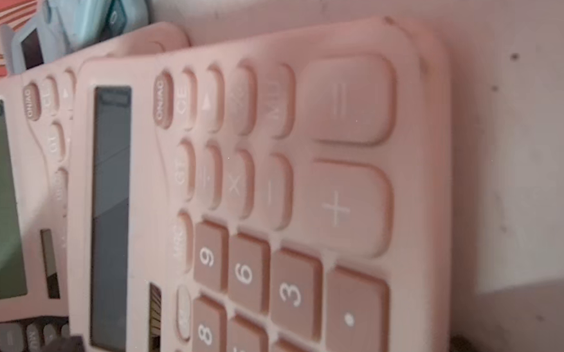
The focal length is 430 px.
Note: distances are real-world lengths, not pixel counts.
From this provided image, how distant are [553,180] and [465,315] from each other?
0.113 ft

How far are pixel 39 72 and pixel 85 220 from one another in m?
0.085

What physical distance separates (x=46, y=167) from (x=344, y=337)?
17.7cm

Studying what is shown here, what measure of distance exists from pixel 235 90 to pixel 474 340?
0.074 metres

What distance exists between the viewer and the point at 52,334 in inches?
8.94

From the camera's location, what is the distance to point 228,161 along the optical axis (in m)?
0.107

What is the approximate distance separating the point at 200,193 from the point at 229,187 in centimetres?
1.3

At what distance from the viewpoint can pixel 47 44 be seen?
289 mm

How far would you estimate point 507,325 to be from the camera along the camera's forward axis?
0.301 feet

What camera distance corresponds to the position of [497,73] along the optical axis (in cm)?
8.3

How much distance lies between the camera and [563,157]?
0.254ft

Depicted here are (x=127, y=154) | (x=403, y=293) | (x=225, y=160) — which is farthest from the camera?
(x=127, y=154)

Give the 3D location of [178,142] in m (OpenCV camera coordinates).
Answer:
(-0.031, -0.010, 0.125)

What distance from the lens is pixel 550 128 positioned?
0.078 meters

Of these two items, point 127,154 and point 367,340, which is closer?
point 367,340

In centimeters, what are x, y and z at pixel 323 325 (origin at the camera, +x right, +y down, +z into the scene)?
(0.8, 2.8, 9.3)

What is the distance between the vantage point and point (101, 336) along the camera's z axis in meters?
0.161

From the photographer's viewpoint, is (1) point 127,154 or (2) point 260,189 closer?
(2) point 260,189

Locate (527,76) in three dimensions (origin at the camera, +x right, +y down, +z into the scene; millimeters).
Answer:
(45, -17, 79)

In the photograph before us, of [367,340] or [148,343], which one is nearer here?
[367,340]

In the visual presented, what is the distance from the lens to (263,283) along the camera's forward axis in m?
0.103

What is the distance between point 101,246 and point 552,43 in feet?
0.481

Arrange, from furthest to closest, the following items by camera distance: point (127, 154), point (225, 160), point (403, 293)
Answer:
point (127, 154)
point (225, 160)
point (403, 293)
